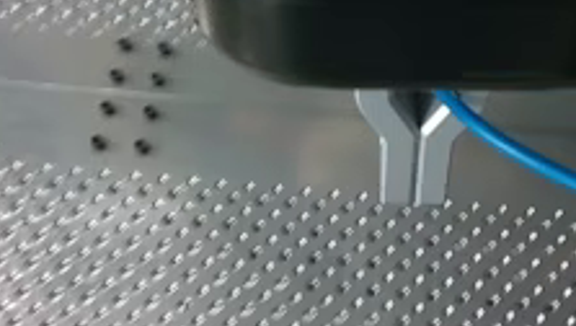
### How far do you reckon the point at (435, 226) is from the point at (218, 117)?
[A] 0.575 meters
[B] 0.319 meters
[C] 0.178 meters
[C]

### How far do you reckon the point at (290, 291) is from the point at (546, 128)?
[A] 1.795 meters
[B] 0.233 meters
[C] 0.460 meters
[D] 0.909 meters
[B]

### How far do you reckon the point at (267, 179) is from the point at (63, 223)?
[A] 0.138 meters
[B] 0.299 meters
[A]

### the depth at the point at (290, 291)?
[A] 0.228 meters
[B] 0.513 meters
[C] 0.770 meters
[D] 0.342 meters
[B]

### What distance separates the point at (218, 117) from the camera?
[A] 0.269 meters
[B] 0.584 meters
[B]

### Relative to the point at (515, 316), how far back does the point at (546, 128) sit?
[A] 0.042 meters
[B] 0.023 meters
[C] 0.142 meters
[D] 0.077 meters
[D]

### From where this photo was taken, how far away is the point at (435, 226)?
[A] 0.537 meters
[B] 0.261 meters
[A]

